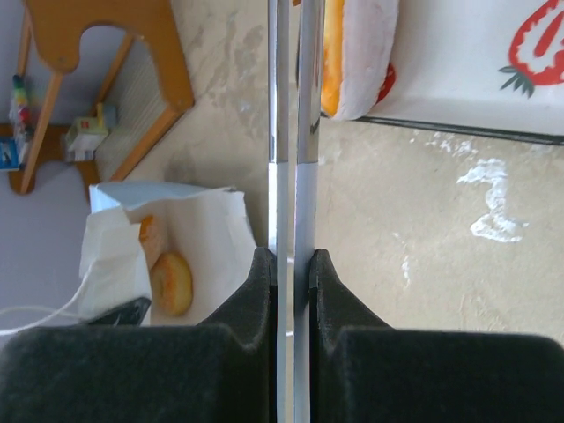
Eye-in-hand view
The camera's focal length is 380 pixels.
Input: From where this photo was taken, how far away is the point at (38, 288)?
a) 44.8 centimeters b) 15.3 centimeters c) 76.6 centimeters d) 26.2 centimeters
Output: c
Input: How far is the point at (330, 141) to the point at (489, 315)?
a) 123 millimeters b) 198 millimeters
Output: b
